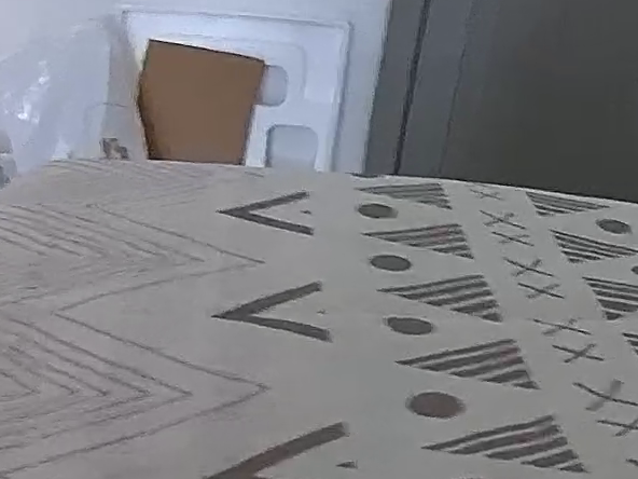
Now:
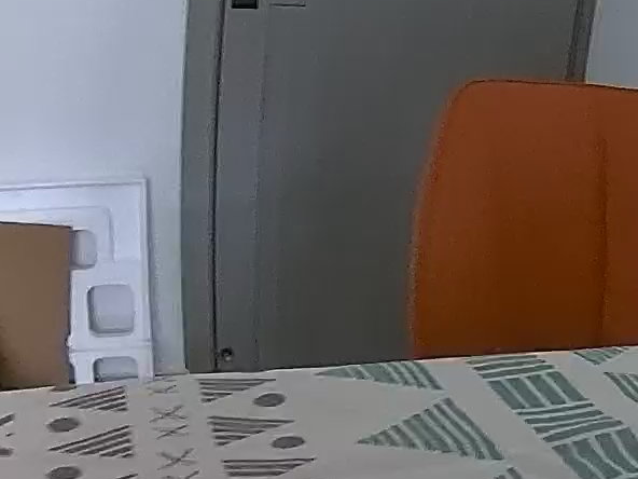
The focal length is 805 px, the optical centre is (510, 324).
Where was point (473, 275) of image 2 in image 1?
out of view
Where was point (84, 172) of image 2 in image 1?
[285, 7]
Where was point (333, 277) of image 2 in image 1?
[526, 155]
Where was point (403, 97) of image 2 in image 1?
out of view
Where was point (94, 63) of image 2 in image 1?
out of view
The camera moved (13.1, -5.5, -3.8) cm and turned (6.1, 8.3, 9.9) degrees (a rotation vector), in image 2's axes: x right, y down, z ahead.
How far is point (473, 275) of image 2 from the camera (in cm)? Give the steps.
Match in image 1: out of view, so can't triangulate
Estimated depth ~ 73.1 cm
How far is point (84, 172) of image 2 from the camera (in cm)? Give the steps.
Match in image 1: (285, 7)
Lens distortion: too large to triangulate
Estimated depth ~ 143.6 cm
